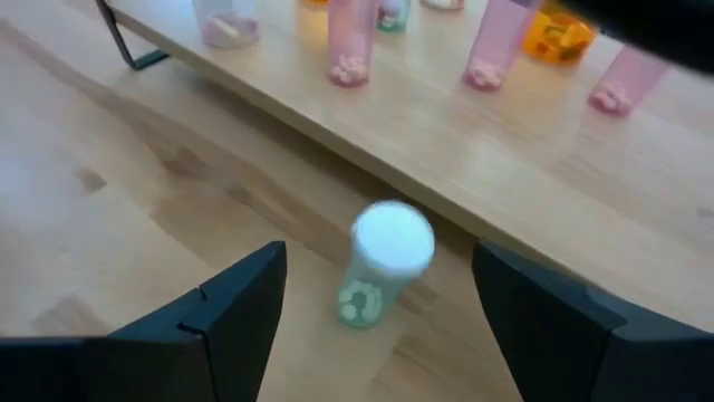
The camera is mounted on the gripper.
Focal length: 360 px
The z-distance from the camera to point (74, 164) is twenty-one centimetres.
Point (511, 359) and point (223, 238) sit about fourteen centimetres from each other.
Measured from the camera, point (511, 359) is nine centimetres away.
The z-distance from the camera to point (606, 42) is twenty-four centimetres.
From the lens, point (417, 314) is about seventeen centimetres away.
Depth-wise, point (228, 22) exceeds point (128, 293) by three centimetres.
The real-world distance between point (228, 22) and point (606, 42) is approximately twenty-four centimetres.
